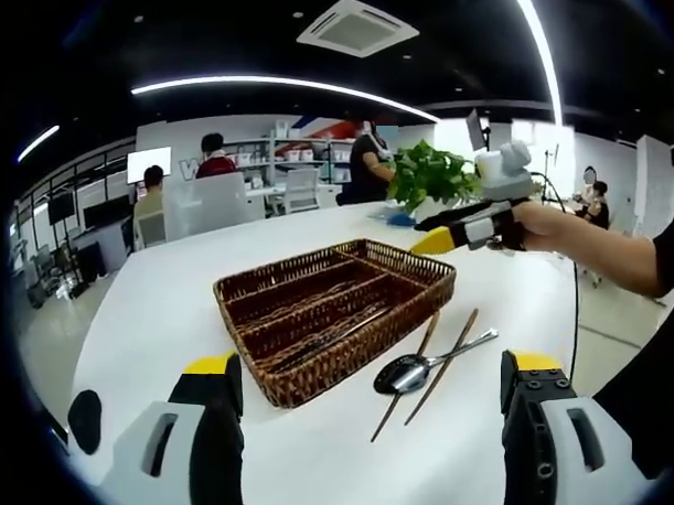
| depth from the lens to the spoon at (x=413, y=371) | 22.2 centimetres |
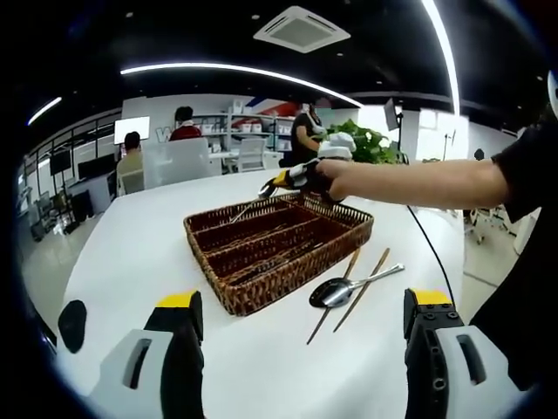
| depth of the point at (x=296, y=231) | 34.9 centimetres |
